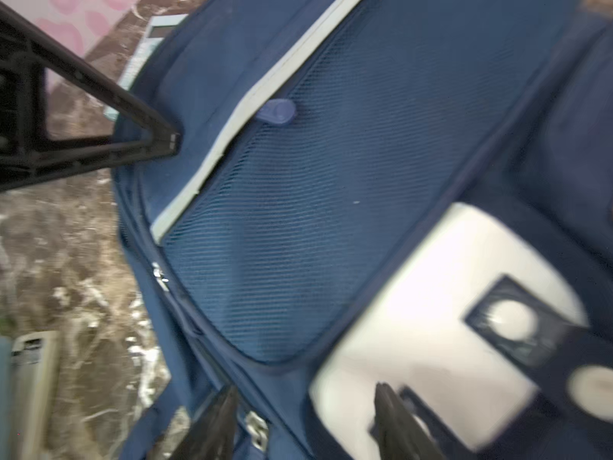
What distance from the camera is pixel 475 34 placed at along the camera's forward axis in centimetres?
13.5

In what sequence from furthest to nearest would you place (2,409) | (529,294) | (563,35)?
1. (2,409)
2. (563,35)
3. (529,294)

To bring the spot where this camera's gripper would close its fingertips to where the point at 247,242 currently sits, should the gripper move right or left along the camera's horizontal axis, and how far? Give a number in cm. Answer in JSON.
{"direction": "left", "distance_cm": 2.7}

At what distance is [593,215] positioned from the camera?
10.7cm

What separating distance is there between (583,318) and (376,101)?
118 millimetres

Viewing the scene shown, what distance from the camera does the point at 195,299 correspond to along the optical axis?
0.417ft

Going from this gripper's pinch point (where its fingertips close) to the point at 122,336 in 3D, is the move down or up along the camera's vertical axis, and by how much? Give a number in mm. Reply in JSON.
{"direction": "down", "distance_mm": 48}

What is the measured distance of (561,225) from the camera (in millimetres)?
110

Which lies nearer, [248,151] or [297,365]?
[297,365]

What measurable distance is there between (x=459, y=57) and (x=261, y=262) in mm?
136

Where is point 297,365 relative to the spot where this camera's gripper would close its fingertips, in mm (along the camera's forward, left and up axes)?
(18, 2, -4)

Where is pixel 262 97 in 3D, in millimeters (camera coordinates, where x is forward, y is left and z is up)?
(133, 23, 64)

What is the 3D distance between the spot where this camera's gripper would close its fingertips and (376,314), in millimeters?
41

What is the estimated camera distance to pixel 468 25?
0.453ft

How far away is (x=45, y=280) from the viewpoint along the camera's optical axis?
293 millimetres

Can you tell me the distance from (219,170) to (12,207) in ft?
1.333

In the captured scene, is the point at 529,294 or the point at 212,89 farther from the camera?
the point at 212,89

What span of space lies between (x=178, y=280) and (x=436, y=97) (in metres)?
0.154

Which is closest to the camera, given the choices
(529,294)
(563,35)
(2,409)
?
(529,294)

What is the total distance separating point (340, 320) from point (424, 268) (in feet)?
0.138

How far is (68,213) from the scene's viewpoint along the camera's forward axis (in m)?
0.316

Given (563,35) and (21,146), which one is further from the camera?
(563,35)

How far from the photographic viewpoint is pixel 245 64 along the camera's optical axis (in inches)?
5.57

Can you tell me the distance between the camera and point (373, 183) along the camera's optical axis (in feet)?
0.395

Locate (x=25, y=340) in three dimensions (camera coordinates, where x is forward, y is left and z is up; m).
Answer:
(0.260, 0.290, -0.106)

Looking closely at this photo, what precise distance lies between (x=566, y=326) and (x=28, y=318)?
44.9cm

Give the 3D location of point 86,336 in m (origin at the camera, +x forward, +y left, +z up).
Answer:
(0.261, 0.227, -0.102)
